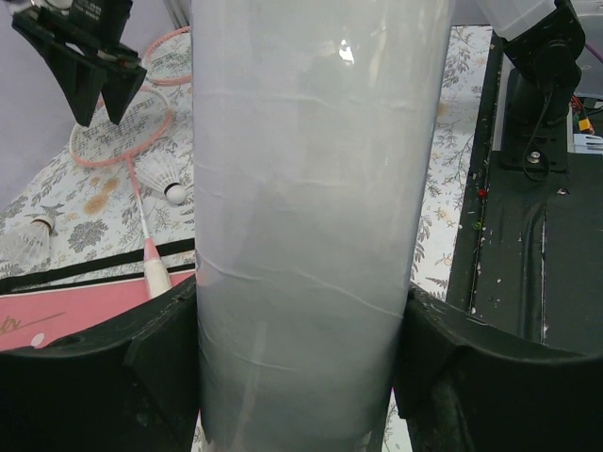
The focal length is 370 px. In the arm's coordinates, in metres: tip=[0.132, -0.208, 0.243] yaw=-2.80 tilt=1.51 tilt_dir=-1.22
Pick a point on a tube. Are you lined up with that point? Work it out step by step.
Tube: at (317, 169)
Going straight down, the gripper lands at: (298, 277)
Gap right in the image ≈ 0.021 m
Gap up in the image ≈ -0.019 m (measured in the arm's xy plane; from this camera angle, the point appears above the landing spot)
Image right, in the arm's axes = (cos(yaw), sin(yaw)) = (cos(-2.80), sin(-2.80)) = (-0.942, -0.335)
Image up, in the arm's axes = (-sin(yaw), cos(yaw)) = (0.335, -0.942)
Move = gap right × image right + gap up × image up = 0.021 × (-0.942, -0.335) + (-0.019) × (0.335, -0.942) = (-0.026, 0.011) m
Target = tip + move = (0.132, -0.208) + (-0.026, 0.011) = (0.106, -0.197) m
Length of the move = √((-0.026)² + 0.011²) = 0.028 m
Lined up (within 0.02 m)? 0.028 ≥ 0.02, so no
